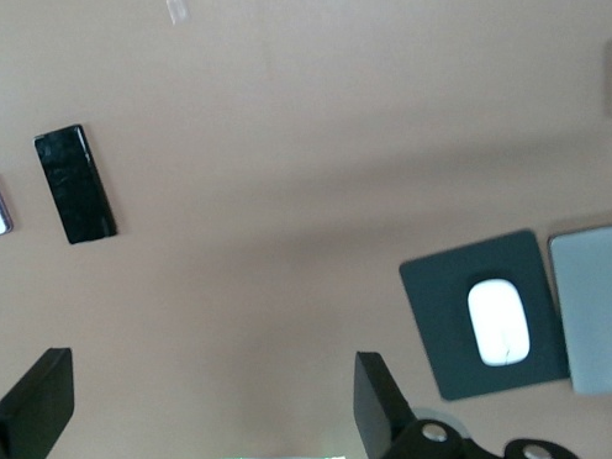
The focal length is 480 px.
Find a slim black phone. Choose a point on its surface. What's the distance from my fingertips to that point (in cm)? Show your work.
Where the fingertips would meet: at (215, 361), depth ~ 16.4 cm
Slim black phone: at (64, 153), depth ~ 63.0 cm
Forward = object depth - fingertip depth = 63.0 - 16.4 = 46.6 cm
Right of the fingertips ~ -22.9 cm
Down from the fingertips ~ -9.8 cm
Distance = sqrt(forward**2 + right**2 + down**2) = sqrt(46.6**2 + (-22.9)**2 + (-9.8)**2) = 52.8 cm
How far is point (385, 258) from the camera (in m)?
0.596
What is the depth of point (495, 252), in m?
0.569
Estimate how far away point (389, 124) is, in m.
0.557
